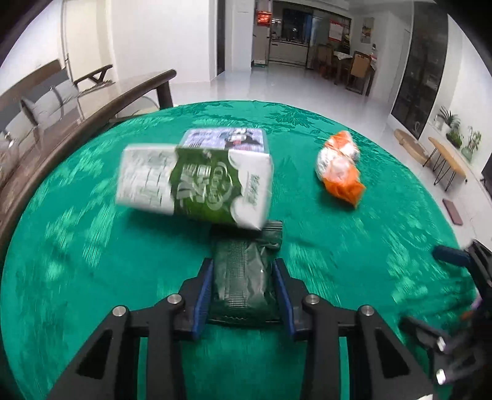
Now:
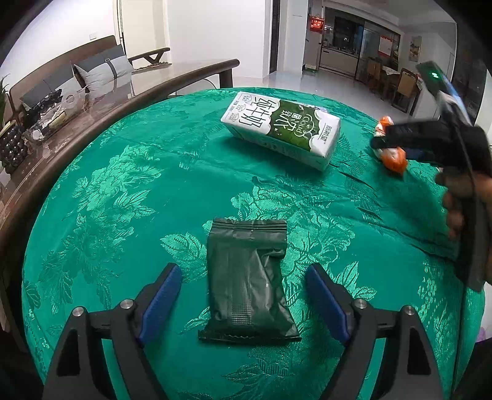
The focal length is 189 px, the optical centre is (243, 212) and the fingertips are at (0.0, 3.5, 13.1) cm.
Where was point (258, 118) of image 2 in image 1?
[154, 188]
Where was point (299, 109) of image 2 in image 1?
[204, 157]
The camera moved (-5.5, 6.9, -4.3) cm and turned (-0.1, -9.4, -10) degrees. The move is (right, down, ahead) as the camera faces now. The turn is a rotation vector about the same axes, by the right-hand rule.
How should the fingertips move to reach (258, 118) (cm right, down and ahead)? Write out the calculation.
In image 1: (154, 188)
Lens distortion: too large to triangulate
Depth: about 17.5 cm
Right of the camera: about 1.5 cm
Down from the camera: about -9.7 cm
Offset = (right, down, depth) - fingertips = (1.5, -9.7, 17.5) - (0.0, 3.5, 13.1) = (1.5, -13.2, 4.4) cm
If I closed now, would that point be between the fingertips? no
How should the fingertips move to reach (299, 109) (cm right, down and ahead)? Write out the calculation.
In image 1: (204, 157)
Lens distortion: too large to triangulate
Depth: about 15.9 cm
Right of the camera: about 5.5 cm
Down from the camera: about -10.1 cm
Offset = (right, down, depth) - fingertips = (5.5, -10.1, 15.9) - (0.0, 3.5, 13.1) = (5.5, -13.6, 2.8) cm
If I closed now, would that point be between the fingertips? no
